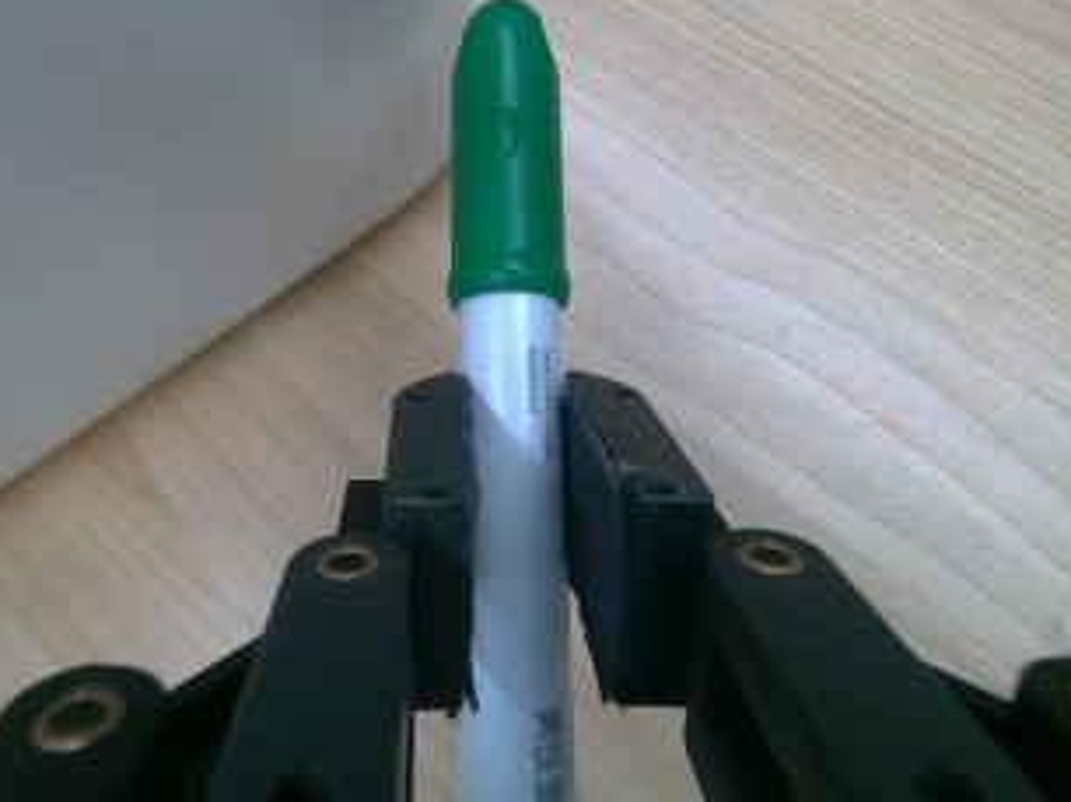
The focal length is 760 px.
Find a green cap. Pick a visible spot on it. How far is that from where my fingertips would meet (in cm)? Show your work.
Where the fingertips would meet: pixel (507, 426), depth ≈ 11.2 cm
Green cap: pixel (505, 106), depth ≈ 10.2 cm
Ahead = object depth - fingertip depth = 10.2 - 11.2 = -1.0 cm
Right of the fingertips ≈ -0.1 cm
Down from the fingertips ≈ -4.3 cm
Straight-line distance = √(ahead² + right² + down²) = √((-1.0)² + (-0.1)² + (-4.3)²) = 4.4 cm
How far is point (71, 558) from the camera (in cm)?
16.5
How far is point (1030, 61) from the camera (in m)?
0.175
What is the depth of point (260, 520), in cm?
16.4
